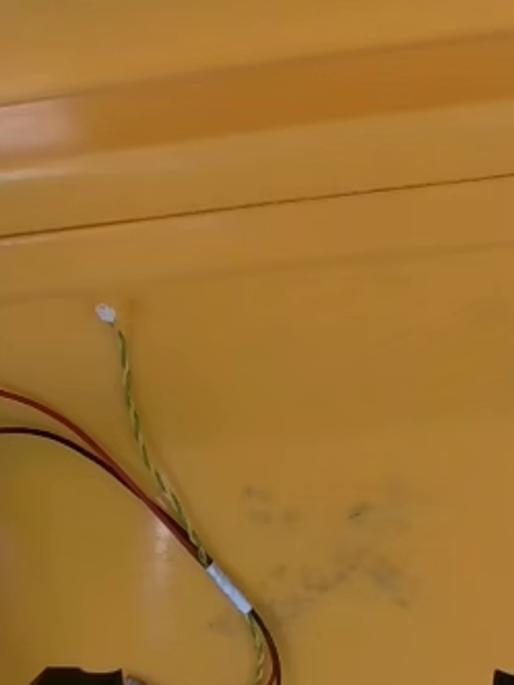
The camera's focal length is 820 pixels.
Q1. Compare the depth of point (267, 145) and point (308, 469); which is closer to the camera?
A1. Point (267, 145)

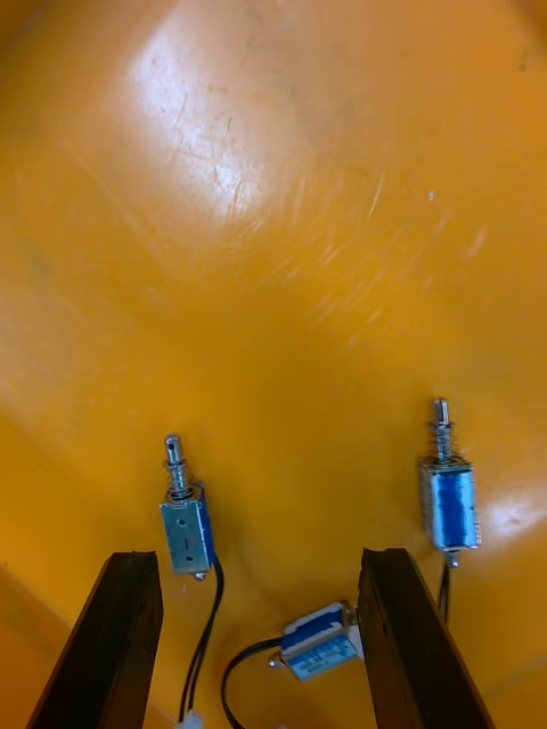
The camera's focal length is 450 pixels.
Q2. Compare the depth of point (241, 668) and point (244, 286); which is closer to the camera?
A2. Point (244, 286)

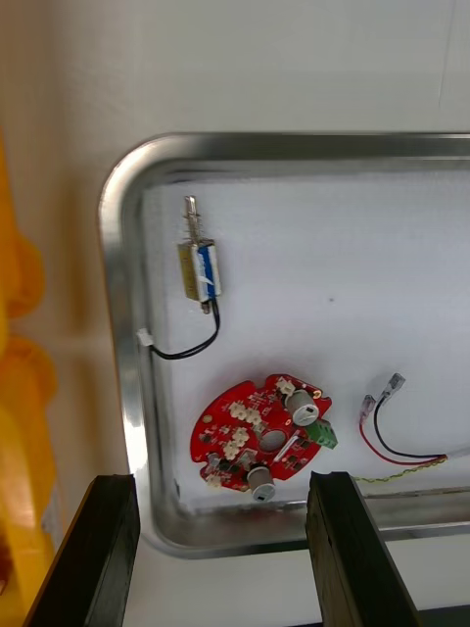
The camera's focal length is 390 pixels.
Q3. Compare the depth of point (248, 427) and point (270, 623); which is closer to the camera?
A3. Point (248, 427)

